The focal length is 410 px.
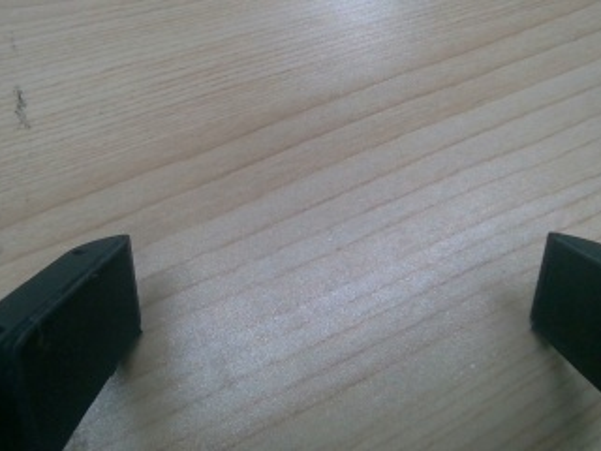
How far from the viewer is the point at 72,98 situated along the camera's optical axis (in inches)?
5.05

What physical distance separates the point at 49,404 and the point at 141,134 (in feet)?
0.273

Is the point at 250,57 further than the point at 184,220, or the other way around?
the point at 250,57

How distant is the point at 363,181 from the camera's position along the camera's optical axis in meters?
0.117

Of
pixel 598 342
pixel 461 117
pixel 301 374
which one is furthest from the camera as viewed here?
pixel 461 117

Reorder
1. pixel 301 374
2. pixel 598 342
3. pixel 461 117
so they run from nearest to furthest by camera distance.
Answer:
1. pixel 598 342
2. pixel 301 374
3. pixel 461 117

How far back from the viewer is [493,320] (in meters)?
0.101

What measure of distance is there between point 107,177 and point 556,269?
11.4 cm

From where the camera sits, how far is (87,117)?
125 millimetres

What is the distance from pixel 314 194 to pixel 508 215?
53 mm

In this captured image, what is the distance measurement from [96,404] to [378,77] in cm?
12.2

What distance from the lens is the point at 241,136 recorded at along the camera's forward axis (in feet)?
0.403

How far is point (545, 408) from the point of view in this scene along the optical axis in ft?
0.303

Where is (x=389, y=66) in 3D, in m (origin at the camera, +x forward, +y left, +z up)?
(0.136, -0.030, 0.053)

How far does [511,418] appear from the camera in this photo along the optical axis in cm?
9.1

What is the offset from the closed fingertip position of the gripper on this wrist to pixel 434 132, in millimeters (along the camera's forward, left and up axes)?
(11, -34, 36)

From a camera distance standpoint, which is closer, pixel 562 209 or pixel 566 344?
pixel 566 344

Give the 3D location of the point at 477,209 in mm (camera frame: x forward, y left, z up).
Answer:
(114, -49, 4)

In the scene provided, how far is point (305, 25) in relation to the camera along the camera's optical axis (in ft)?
0.471

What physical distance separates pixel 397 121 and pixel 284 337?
0.073 m

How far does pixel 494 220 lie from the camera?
0.368ft

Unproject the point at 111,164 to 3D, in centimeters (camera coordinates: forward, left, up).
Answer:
(11.8, 5.5, 1.8)

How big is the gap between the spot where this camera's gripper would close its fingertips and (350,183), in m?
0.021

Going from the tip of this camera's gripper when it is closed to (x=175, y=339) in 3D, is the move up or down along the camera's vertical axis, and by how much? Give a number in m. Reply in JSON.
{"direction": "down", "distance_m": 0.020}

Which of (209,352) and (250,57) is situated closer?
(209,352)

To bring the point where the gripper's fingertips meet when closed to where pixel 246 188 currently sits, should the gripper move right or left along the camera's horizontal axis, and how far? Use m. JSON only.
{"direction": "left", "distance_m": 0.022}
